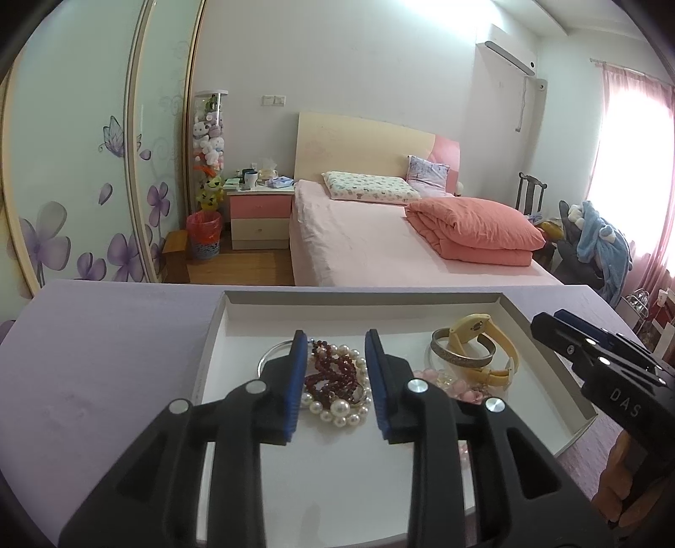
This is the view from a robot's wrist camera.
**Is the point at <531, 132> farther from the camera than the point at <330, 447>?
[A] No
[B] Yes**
[B] Yes

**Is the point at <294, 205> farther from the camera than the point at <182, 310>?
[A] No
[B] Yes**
[B] Yes

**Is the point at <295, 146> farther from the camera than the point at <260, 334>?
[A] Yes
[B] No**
[A] Yes

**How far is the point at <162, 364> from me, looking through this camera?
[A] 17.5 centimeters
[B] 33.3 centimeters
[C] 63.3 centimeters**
[A] 17.5 centimeters

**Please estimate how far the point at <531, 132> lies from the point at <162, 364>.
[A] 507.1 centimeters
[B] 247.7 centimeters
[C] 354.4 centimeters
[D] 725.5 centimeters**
[C] 354.4 centimeters

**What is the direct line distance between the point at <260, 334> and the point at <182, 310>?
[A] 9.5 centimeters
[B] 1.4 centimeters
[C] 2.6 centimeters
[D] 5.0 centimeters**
[A] 9.5 centimeters

